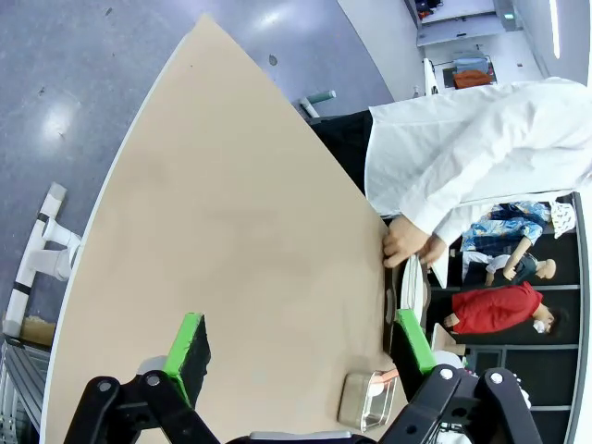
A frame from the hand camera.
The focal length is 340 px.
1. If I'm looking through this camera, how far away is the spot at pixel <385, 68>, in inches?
139.0 in, roughly.
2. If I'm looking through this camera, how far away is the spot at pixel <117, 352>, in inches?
9.8 in, roughly.
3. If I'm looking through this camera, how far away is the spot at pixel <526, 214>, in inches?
69.4 in, roughly.
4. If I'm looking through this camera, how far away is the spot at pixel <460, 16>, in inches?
143.8 in, roughly.
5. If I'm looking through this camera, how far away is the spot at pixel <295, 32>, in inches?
80.7 in, roughly.
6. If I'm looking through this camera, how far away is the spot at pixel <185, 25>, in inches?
50.2 in, roughly.
